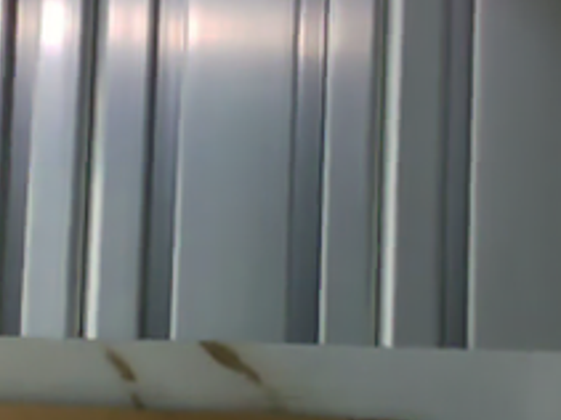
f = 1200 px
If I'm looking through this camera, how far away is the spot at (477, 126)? Approximately 0.331 meters
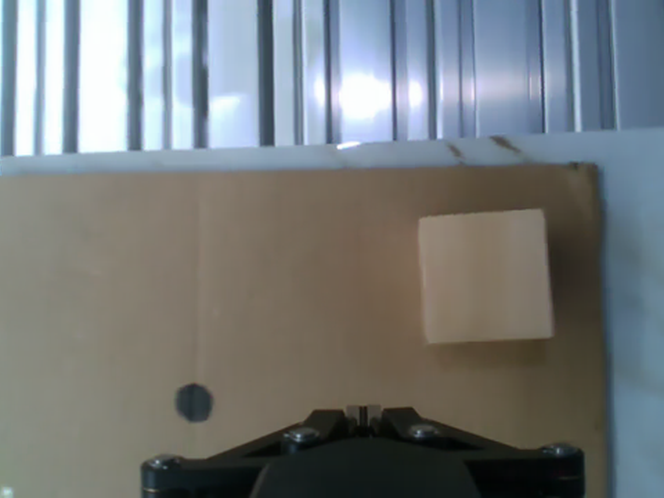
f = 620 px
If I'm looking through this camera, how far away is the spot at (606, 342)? Approximately 0.339 meters
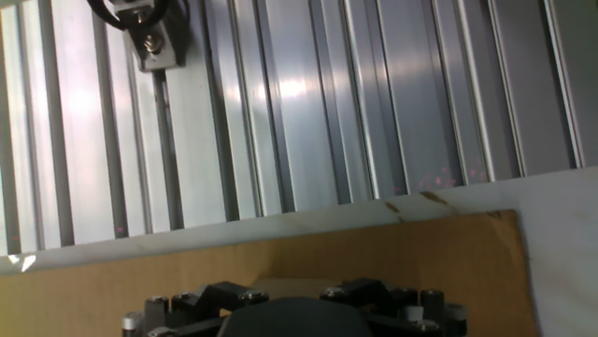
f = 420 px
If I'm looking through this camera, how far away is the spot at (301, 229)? Approximately 0.290 meters
